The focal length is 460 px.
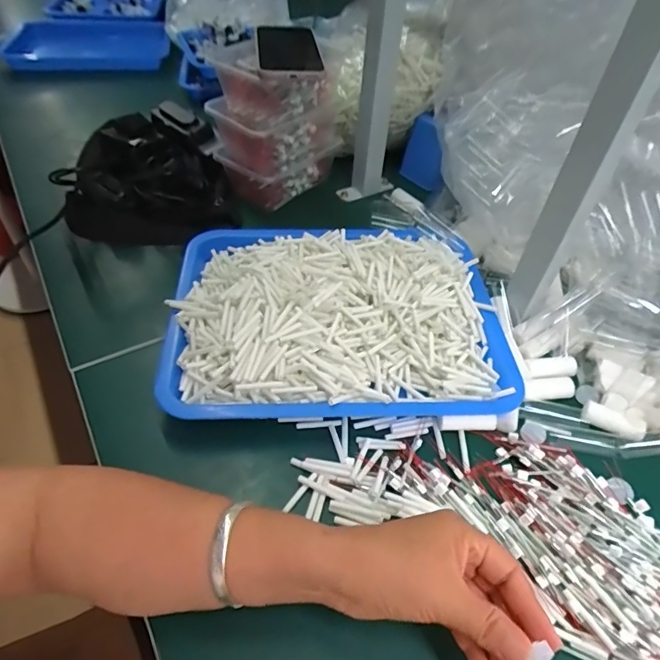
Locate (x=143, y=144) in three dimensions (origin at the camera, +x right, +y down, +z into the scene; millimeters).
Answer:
(-246, -244, 608)

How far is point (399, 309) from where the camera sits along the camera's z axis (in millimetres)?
474

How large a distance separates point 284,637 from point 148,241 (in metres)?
0.421

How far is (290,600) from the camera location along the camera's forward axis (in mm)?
285

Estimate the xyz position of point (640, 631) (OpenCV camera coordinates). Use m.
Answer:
(0.209, 0.203, 0.311)

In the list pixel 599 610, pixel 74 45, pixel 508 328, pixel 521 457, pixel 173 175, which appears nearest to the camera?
pixel 599 610

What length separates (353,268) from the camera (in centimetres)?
48.7

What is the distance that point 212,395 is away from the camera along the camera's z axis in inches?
15.99

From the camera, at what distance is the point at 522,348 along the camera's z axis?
475mm

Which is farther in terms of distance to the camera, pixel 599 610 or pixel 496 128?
pixel 496 128

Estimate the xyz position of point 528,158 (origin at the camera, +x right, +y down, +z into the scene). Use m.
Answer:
(0.223, -0.193, 0.520)

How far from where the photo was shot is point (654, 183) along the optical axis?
0.494 metres

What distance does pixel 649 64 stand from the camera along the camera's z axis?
1.050 feet

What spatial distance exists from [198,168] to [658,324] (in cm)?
56.1

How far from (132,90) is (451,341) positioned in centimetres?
76.0

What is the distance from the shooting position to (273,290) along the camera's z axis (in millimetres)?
438

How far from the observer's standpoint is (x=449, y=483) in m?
0.376

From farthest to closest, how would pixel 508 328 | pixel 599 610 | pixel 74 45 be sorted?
pixel 74 45 → pixel 508 328 → pixel 599 610

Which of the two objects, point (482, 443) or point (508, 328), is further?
point (508, 328)

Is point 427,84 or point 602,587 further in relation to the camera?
point 427,84

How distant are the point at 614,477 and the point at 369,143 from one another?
472mm

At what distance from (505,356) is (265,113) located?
391 mm

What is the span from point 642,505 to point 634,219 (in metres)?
0.303
